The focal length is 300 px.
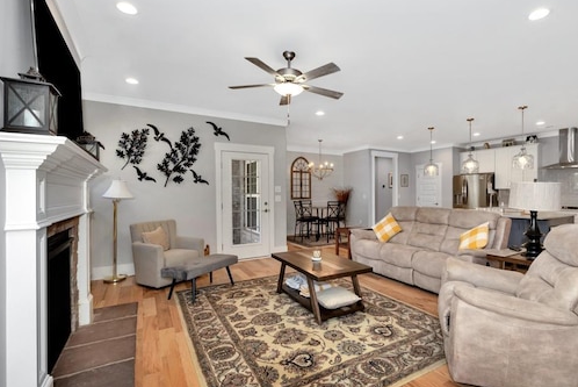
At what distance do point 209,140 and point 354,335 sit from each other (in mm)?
3784

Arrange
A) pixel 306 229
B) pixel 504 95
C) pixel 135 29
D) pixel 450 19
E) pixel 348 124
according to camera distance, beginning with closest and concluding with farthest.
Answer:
1. pixel 450 19
2. pixel 135 29
3. pixel 504 95
4. pixel 348 124
5. pixel 306 229

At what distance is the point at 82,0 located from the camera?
7.51ft

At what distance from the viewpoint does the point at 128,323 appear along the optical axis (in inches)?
115

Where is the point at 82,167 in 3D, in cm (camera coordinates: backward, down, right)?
(-233, -19, -149)

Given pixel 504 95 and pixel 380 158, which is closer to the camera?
pixel 504 95

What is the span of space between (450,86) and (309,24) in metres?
2.28

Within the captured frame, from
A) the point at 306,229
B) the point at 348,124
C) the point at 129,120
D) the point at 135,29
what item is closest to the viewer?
the point at 135,29

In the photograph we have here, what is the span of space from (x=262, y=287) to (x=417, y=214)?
247 cm

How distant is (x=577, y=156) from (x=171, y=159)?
7814mm

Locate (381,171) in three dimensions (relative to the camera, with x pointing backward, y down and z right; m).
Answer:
(-9.58, -0.74, 3.12)

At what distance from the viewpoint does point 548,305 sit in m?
1.60

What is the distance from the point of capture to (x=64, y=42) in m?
2.22

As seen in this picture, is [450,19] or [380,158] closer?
[450,19]

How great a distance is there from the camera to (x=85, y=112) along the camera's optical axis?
14.4ft

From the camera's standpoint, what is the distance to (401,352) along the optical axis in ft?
7.08

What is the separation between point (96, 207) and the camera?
442 cm

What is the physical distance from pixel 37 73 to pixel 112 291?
3059mm

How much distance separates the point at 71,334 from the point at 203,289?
1284 mm

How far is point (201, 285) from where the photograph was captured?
12.9ft

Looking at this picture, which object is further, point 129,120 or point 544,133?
point 544,133

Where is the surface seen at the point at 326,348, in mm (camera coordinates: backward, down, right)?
(-2268, 1193, 305)

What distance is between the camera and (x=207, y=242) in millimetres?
5080
